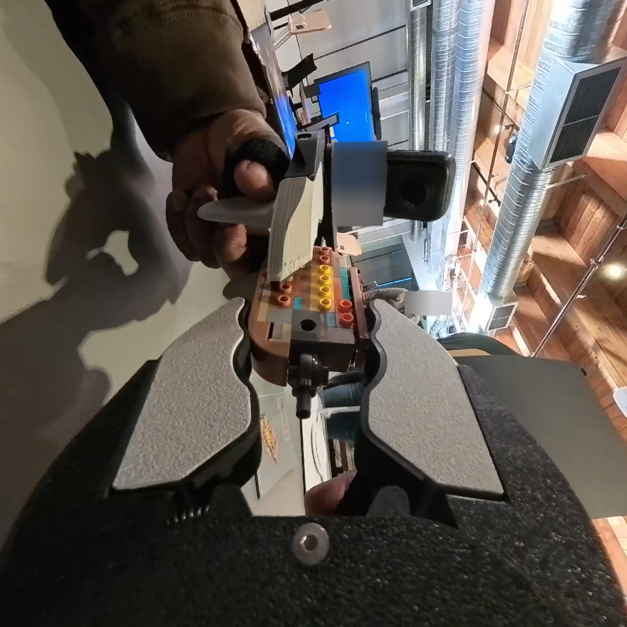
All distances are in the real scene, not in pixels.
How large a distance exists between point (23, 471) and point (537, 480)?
0.547 feet

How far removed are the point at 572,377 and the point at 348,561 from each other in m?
0.834

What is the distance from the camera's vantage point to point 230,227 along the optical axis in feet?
0.641

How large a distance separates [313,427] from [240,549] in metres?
0.517

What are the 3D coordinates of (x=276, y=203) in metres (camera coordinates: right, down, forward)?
(-0.017, -0.049, 0.144)

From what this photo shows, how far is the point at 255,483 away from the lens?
0.302m

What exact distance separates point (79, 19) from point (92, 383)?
0.237 meters

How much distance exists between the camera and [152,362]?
9.0cm

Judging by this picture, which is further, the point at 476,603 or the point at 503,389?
the point at 503,389

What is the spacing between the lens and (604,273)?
10.394 ft

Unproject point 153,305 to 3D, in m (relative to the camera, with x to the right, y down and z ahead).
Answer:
(-0.109, -0.005, 0.216)

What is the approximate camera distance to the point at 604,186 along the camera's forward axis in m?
2.741

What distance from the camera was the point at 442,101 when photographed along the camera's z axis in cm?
469.7

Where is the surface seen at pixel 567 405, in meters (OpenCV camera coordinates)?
(0.498, 0.182, 0.627)

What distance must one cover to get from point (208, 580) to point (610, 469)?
79.0 cm

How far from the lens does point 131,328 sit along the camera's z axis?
190 millimetres

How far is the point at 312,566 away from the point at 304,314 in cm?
8.3

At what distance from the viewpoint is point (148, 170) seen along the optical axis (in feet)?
0.806

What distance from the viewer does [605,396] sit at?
3666mm

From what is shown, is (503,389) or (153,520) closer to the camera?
(153,520)
